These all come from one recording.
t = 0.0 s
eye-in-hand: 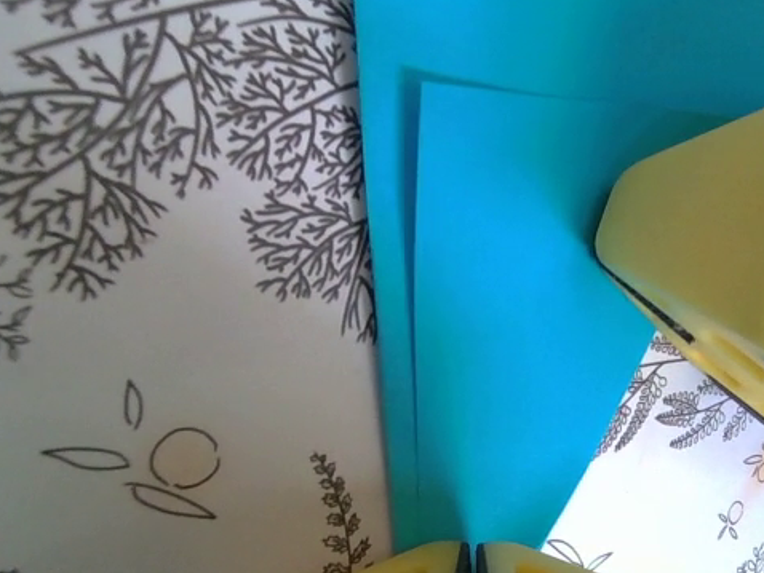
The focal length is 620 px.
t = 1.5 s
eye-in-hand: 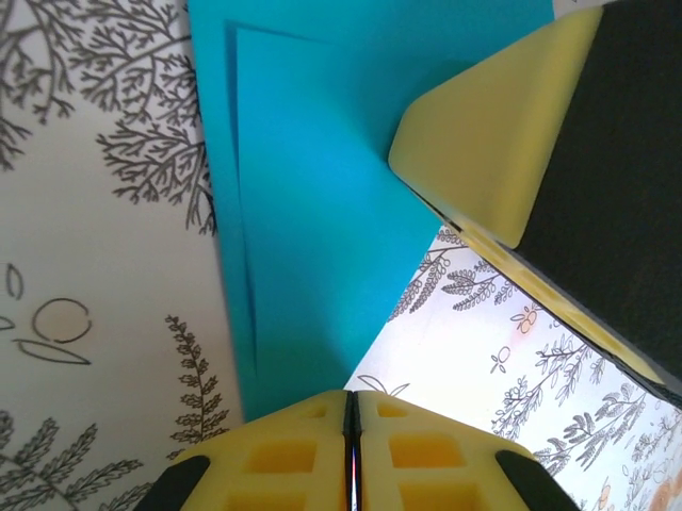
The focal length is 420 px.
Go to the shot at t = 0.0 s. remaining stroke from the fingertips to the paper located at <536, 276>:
0.02 meters
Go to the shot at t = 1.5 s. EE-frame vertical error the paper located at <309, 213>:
0.04 meters up
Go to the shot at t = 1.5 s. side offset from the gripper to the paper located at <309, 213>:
0.01 meters left
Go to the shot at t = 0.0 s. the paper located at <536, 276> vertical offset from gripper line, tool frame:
0.04 meters up
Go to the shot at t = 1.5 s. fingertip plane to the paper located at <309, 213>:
0.01 meters
